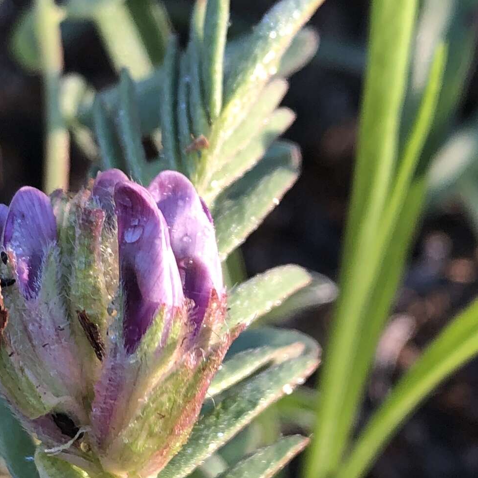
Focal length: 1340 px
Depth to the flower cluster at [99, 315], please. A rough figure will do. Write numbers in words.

eighty-five millimetres

